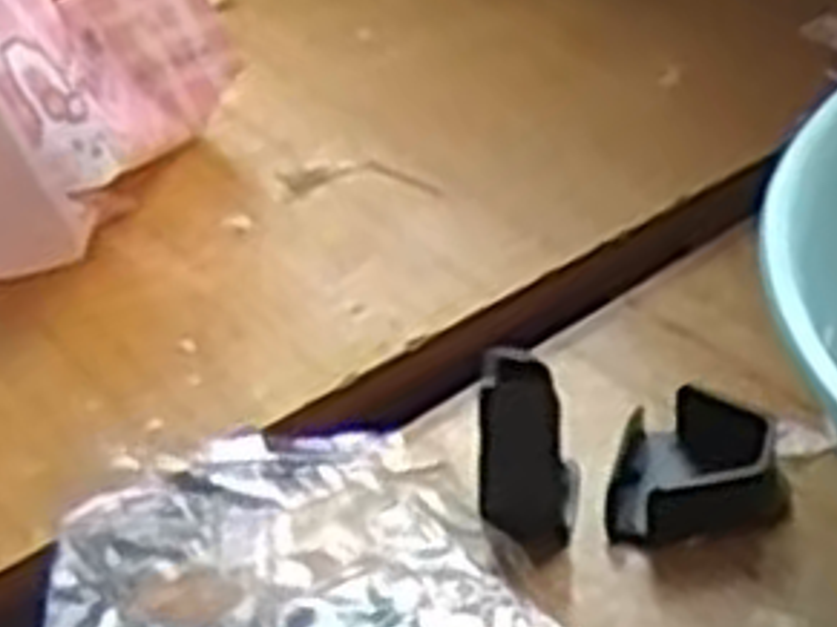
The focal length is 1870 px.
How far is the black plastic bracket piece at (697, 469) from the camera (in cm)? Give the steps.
Edge pixels: (606, 489), (788, 489)
True size ≈ 3.8 cm
Size in pixels = 788 - 606 = 182 px
Distance from the camera = focal length * true size / size in pixels = 1870 * 3.8 / 182 = 39.0 cm
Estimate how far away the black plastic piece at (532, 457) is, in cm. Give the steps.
Edge pixels: (527, 354), (527, 558)
True size ≈ 4.2 cm
Size in pixels = 558 - 354 = 204 px
Distance from the camera = focal length * true size / size in pixels = 1870 * 4.2 / 204 = 38.5 cm
